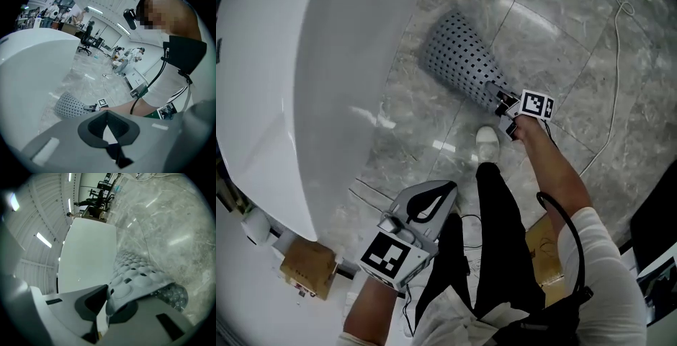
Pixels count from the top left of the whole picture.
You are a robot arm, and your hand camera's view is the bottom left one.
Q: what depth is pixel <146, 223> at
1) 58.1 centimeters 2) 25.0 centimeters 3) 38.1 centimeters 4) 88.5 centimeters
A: 2) 25.0 centimeters
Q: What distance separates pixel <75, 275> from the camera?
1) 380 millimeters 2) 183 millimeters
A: 1) 380 millimeters
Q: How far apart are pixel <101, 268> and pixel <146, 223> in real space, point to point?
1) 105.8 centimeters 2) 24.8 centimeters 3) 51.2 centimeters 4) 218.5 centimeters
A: 3) 51.2 centimeters
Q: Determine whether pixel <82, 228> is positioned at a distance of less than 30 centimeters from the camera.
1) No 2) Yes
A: 1) No
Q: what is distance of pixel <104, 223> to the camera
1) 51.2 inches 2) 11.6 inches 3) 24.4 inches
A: 3) 24.4 inches
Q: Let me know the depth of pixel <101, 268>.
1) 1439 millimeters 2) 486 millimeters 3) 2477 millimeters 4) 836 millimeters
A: 2) 486 millimeters
